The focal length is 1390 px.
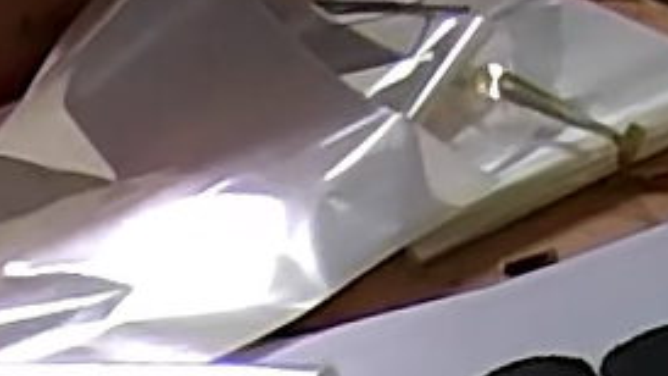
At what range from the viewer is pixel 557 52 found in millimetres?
1017

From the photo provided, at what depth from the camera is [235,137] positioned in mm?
883

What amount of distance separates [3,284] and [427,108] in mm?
296

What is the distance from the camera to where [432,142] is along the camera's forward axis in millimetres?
898

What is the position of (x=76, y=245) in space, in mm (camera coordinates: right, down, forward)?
(-156, 35, 831)

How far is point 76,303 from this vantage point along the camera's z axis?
0.80 meters

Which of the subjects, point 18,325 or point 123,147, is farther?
point 123,147

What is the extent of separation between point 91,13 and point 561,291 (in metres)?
0.36

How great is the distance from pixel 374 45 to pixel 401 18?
5.0 centimetres

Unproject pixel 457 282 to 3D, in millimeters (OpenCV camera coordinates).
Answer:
(70, 54, 810)

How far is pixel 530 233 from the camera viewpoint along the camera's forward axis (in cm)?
85.0

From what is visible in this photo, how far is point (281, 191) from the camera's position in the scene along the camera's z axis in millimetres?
878

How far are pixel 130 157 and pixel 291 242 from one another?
140 millimetres

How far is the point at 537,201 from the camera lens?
870 mm

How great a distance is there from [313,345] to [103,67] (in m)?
0.25

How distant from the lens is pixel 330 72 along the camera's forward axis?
905 millimetres

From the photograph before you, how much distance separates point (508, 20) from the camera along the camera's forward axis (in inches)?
40.09

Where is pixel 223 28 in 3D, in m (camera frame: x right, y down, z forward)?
(-0.072, -0.104, 0.899)

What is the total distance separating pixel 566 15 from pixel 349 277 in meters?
0.34
